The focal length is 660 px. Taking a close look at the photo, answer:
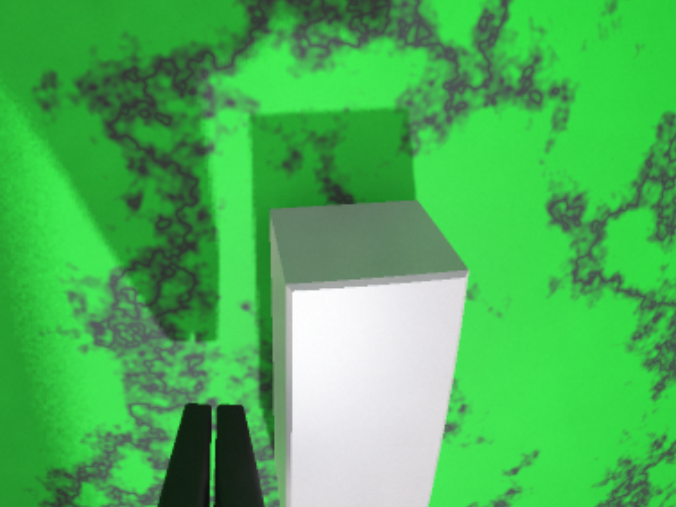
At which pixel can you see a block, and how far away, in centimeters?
(361,368), 11.5 centimeters

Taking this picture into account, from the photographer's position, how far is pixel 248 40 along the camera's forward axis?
0.117 meters

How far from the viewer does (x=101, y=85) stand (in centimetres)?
11.5

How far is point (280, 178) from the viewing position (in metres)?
0.131

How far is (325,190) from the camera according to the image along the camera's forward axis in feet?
0.440

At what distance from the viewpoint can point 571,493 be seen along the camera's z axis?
198mm

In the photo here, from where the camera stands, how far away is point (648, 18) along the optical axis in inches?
5.11

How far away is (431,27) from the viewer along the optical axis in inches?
4.82
